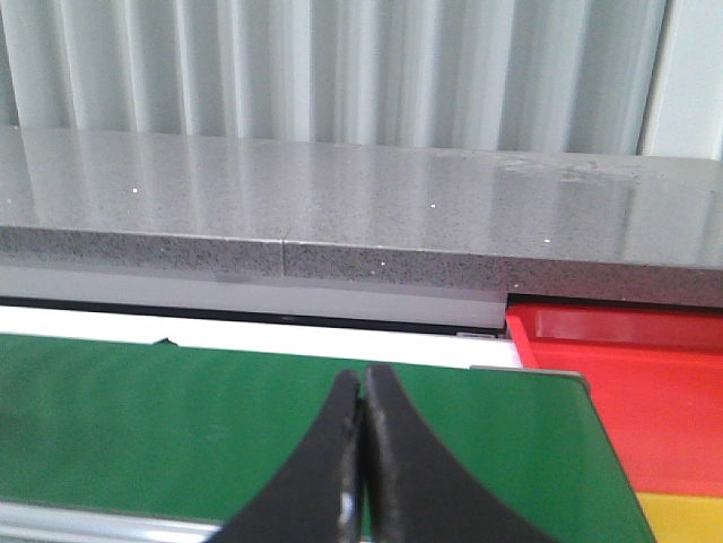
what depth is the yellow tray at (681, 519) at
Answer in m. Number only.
0.320
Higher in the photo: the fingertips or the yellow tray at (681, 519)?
the fingertips
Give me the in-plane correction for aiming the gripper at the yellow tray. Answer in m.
right: 0.184, down: 0.181
